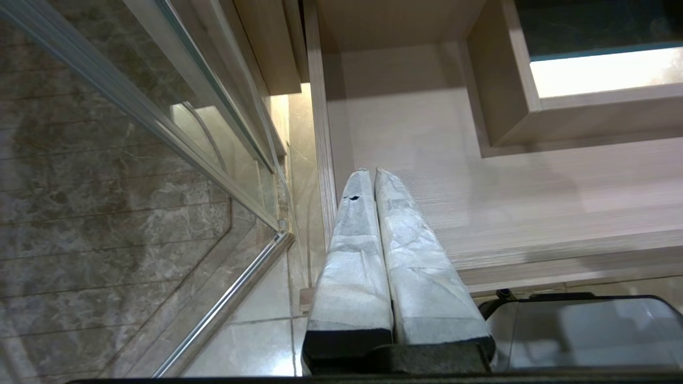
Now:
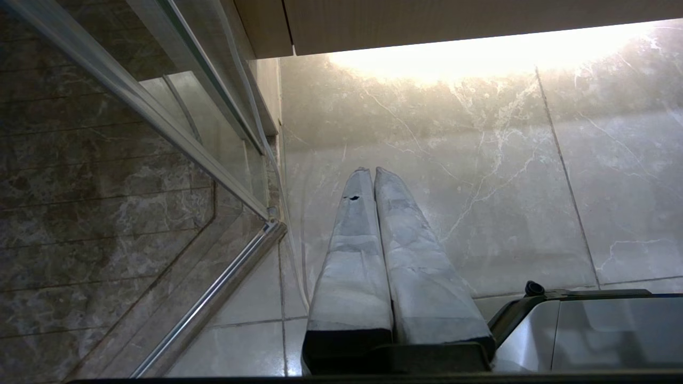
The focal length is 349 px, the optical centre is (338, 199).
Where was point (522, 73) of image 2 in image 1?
hidden
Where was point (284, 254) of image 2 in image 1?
[292, 261]
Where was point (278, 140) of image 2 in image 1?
[286, 160]
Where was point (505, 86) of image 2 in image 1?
hidden
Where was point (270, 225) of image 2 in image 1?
[280, 235]
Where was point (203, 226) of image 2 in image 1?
[220, 236]
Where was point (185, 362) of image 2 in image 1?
[207, 354]
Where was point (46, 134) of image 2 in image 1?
[81, 153]
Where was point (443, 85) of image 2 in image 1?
hidden
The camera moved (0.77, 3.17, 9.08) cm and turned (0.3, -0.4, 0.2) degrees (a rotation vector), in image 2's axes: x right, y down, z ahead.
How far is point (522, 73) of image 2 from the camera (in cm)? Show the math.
Same point in image 1: hidden, so can't triangulate
Depth ≈ 74.1 cm
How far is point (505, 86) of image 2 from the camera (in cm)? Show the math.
Same point in image 1: hidden, so can't triangulate
Depth ≈ 73.4 cm
